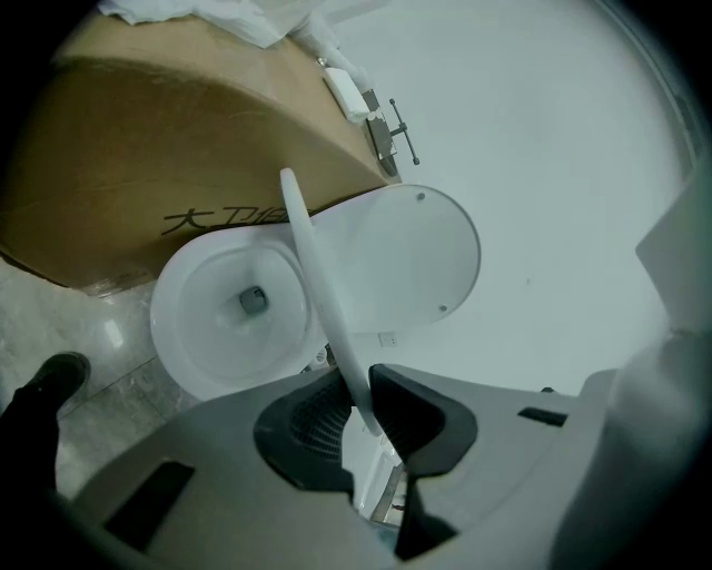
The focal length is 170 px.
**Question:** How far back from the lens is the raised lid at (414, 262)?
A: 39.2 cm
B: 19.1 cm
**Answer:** A

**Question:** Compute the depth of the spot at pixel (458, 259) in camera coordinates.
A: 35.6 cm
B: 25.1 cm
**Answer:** A

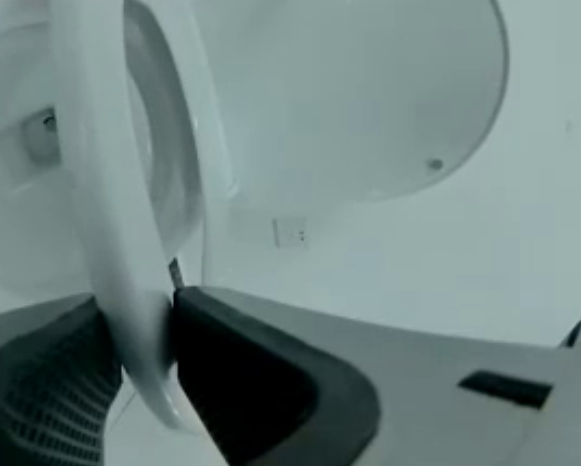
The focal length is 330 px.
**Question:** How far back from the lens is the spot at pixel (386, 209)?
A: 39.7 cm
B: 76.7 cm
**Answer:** B

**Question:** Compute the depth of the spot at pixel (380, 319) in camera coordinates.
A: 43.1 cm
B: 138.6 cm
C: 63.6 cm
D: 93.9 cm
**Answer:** D

